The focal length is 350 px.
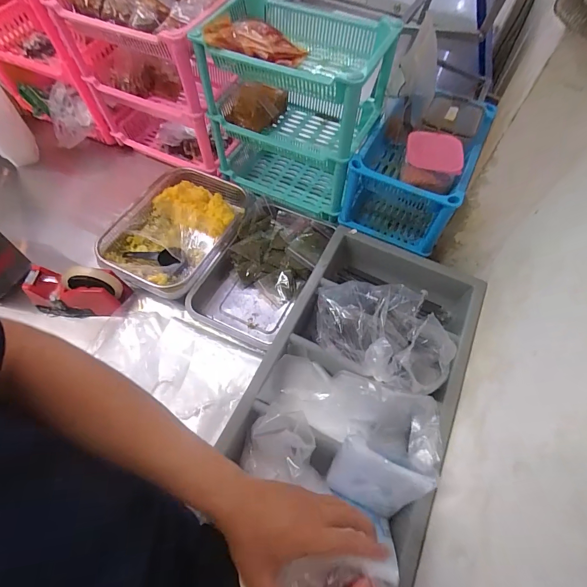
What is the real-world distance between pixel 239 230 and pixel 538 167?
51.3 cm

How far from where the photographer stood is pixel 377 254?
2.171 feet

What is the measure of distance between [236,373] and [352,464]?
9.68 inches

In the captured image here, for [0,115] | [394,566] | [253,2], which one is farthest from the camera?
[0,115]

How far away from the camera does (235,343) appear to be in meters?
0.625

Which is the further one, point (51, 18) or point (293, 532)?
point (51, 18)

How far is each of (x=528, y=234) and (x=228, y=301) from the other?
527 millimetres

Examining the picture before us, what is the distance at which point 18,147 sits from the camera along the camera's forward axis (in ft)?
2.780

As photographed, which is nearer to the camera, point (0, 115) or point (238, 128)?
point (238, 128)

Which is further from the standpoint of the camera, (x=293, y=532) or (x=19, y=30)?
(x=19, y=30)

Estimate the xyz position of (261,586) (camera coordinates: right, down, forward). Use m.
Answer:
(-0.028, 0.259, 0.309)

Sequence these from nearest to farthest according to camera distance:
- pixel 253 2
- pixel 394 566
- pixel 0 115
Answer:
pixel 394 566 → pixel 253 2 → pixel 0 115

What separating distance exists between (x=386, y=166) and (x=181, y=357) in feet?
1.737

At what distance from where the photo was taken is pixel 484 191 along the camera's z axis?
0.565m

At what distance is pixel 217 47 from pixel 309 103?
0.250m

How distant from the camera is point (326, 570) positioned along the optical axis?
32.3cm

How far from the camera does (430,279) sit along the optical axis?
2.178 ft

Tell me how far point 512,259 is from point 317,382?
361mm

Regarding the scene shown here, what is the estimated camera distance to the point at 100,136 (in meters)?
0.885

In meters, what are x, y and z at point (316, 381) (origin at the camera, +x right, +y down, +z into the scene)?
(0.034, 0.130, 0.521)

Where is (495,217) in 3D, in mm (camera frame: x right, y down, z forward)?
(345, -130, 599)

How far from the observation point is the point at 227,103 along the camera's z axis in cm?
72.4

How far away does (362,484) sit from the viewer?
465mm
